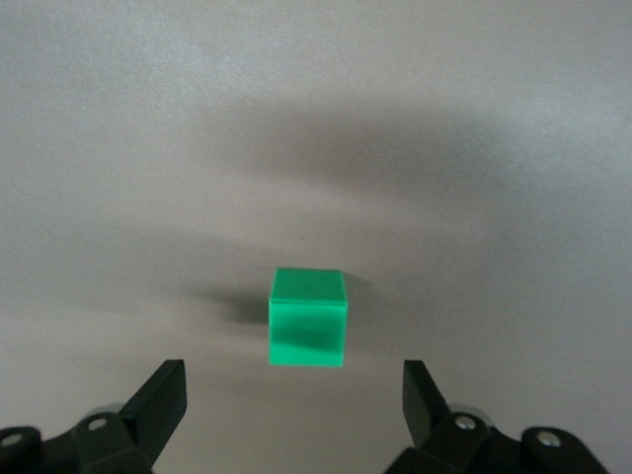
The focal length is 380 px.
Looking at this photo, is the spot at 103,233 or the spot at 398,51 farther from where the picture was taken?
the spot at 103,233
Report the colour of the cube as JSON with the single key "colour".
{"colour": "green"}
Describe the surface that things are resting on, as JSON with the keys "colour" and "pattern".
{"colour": "grey", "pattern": "plain"}
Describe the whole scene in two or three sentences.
A single green cube sits on a plain grey surface, with soft shadows spread around it. Two black gripper fingers with visible screws reach in from the bottom left and bottom right corners. Nothing is held between them.
If I drew a straight line from the green cube at 308,316 to the spot at 192,399, how long would it be in cm?
10.9 cm
Which is the closer of the two, the spot at 192,399 or the green cube at 308,316?
the green cube at 308,316
